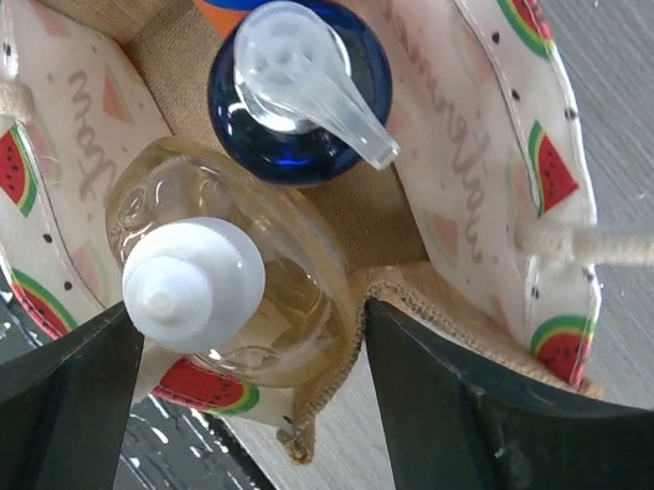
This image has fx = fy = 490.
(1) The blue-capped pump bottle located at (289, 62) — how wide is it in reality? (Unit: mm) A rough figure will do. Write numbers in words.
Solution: Fifty-three millimetres
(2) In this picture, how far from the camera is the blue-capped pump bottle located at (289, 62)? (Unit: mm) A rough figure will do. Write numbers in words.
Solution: One hundred three millimetres
